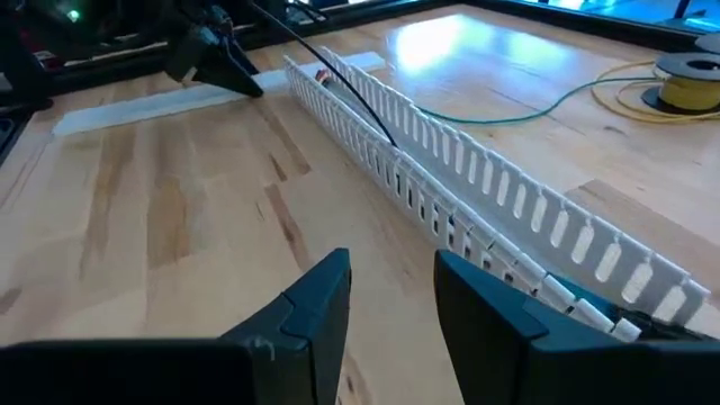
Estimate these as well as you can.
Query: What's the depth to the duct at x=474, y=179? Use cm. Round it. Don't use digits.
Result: twenty-five centimetres
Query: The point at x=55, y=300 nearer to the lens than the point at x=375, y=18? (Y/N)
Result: Y
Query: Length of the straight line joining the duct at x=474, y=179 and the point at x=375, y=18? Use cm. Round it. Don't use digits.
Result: fifty-three centimetres
